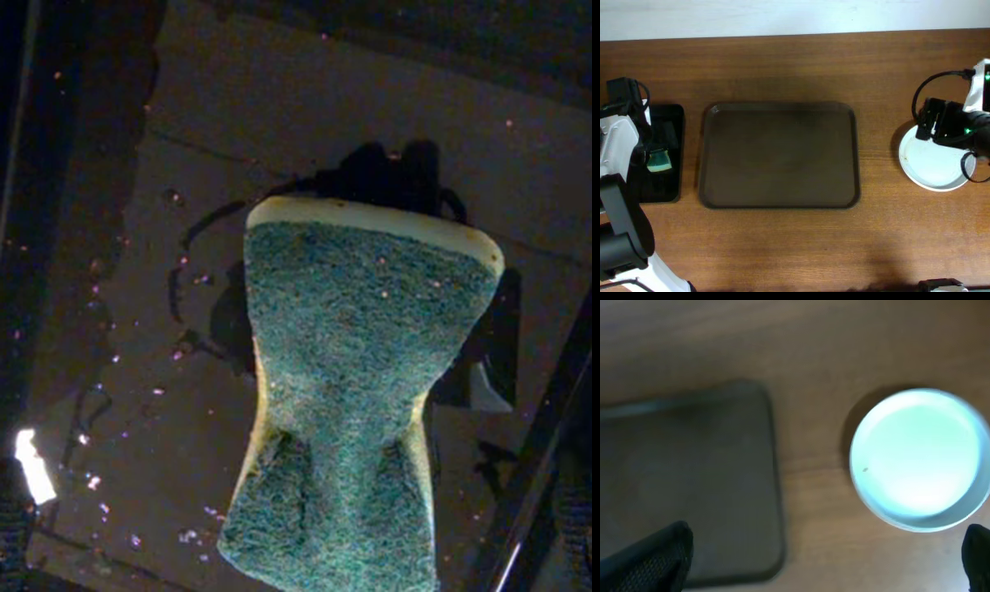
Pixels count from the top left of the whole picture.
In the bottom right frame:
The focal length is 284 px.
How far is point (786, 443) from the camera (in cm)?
43.3
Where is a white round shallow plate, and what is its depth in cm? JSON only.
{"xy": [925, 456], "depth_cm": 39.5}
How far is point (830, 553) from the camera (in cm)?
39.3
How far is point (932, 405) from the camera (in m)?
0.397
